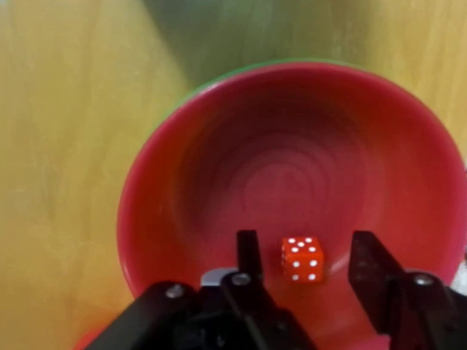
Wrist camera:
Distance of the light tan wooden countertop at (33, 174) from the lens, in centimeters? About 19.4 centimeters.
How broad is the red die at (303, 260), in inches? Looks like 0.7 inches.
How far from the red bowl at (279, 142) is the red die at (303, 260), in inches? Best guess: 2.0 inches.
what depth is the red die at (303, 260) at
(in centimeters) About 18.7 centimeters from the camera.
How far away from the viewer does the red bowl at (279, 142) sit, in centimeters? About 18.2 centimeters.
